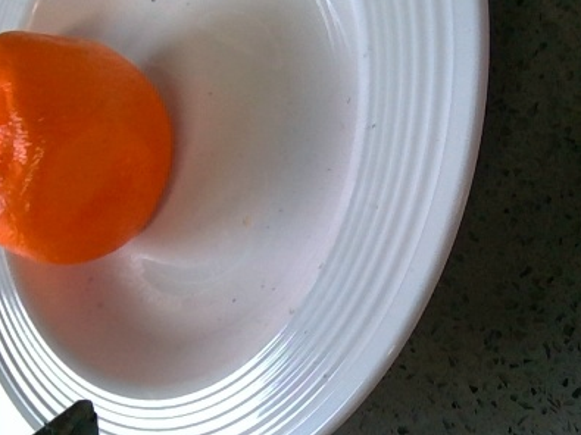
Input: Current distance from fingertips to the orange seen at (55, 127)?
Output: 0.119 meters
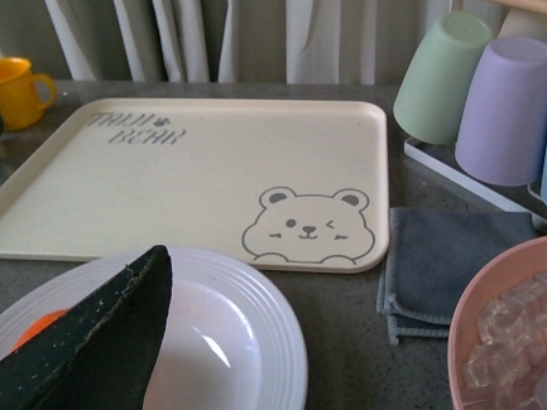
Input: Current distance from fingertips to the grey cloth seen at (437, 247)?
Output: 0.317 meters
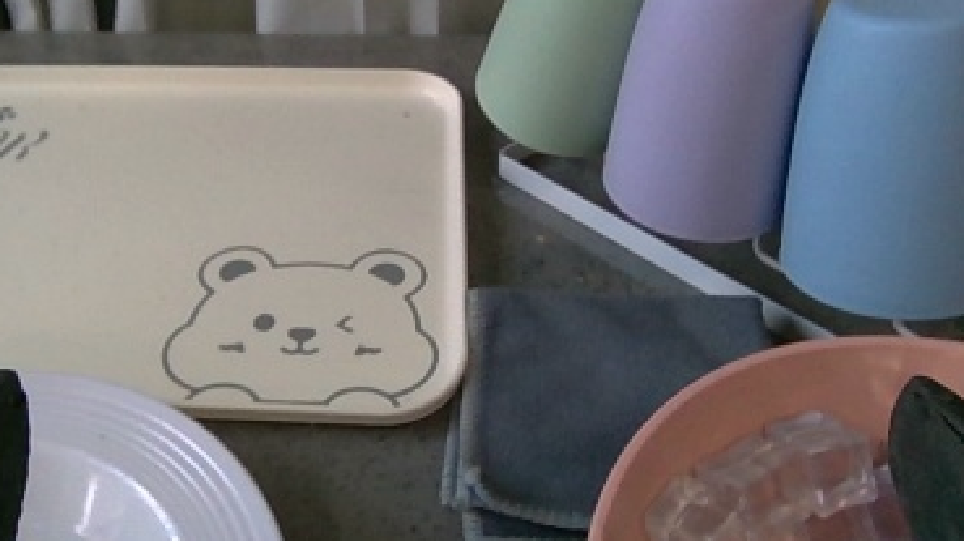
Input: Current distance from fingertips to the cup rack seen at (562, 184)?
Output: 0.428 meters
